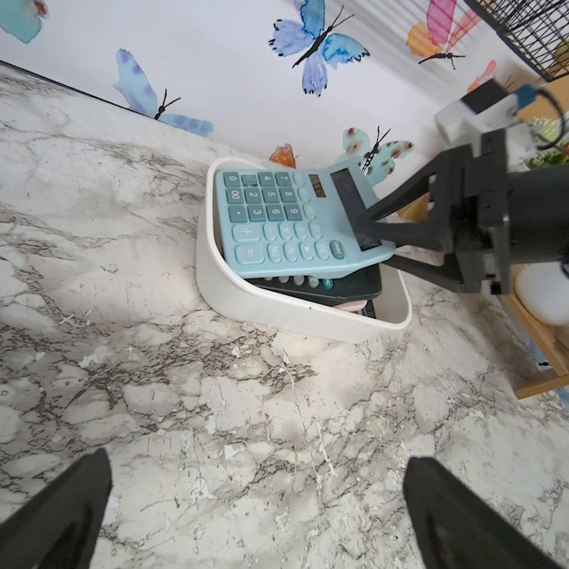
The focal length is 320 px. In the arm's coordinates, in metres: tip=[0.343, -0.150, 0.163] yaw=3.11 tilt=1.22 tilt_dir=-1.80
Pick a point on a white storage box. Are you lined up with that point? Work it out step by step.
White storage box: at (237, 299)
Where the gripper would land if lowered vertically: (140, 523)
Error right in the image ≈ 0.037 m
Error up in the image ≈ 0.144 m
Image right, in the arm's axes = (cos(yaw), sin(yaw)) = (cos(3.11), sin(3.11)) = (-1.000, 0.032)
Image up, in the arm's axes = (-sin(yaw), cos(yaw)) = (-0.032, -1.000)
Move = error right × image right + error up × image up = 0.037 × (-1.000, 0.032) + 0.144 × (-0.032, -1.000) = (-0.042, -0.143) m
New position = tip + move = (0.343, -0.150) + (-0.042, -0.143) = (0.301, -0.293) m
Distance to move = √((-0.042)² + (-0.143)²) = 0.149 m
Lined up (within 0.02 m)? 0.149 ≥ 0.02, so no
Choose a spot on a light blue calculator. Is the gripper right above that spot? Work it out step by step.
Light blue calculator: at (285, 224)
Where the gripper would land if lowered vertically: (140, 523)
Error right in the image ≈ 0.057 m
Error up in the image ≈ 0.195 m
Image right, in the arm's axes = (cos(yaw), sin(yaw)) = (cos(3.11), sin(3.11)) = (-1.000, 0.032)
Image up, in the arm's axes = (-sin(yaw), cos(yaw)) = (-0.032, -1.000)
Move = error right × image right + error up × image up = 0.057 × (-1.000, 0.032) + 0.195 × (-0.032, -1.000) = (-0.063, -0.193) m
New position = tip + move = (0.343, -0.150) + (-0.063, -0.193) = (0.280, -0.343) m
Distance to move = √((-0.063)² + (-0.193)²) = 0.203 m
Lined up (within 0.02 m)? 0.203 ≥ 0.02, so no
